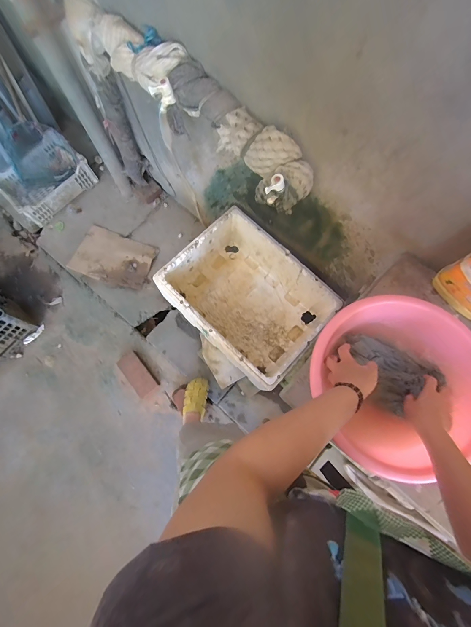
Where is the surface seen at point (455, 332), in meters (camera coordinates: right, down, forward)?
(0.447, 0.039, 0.579)

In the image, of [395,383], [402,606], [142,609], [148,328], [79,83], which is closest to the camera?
[142,609]

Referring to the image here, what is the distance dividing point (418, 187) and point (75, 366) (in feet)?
5.44

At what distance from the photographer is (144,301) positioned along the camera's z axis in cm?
155.5

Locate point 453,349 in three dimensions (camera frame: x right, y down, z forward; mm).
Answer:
(448, 73, 585)

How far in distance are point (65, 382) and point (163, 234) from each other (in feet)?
3.19

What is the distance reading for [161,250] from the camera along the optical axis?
63.98 inches

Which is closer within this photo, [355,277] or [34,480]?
[355,277]

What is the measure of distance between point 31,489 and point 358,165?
74.51 inches

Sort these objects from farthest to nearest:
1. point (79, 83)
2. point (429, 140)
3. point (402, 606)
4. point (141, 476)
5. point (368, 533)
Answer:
point (141, 476) → point (79, 83) → point (429, 140) → point (368, 533) → point (402, 606)

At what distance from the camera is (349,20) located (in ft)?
1.55

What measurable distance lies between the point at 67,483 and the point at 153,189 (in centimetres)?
160.6

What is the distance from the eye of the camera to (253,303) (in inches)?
51.48

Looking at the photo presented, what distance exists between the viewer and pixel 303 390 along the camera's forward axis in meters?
0.67

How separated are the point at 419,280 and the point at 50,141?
210.4cm

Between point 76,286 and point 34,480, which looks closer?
point 34,480

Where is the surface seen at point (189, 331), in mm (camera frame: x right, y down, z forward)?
(-240, 94, 1498)

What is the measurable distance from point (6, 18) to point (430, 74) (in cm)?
212.2

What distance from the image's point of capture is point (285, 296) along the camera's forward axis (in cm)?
132.0

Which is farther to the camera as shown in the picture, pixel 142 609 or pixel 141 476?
pixel 141 476

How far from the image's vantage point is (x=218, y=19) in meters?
0.65

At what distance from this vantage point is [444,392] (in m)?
0.60

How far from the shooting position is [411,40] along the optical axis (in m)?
0.44
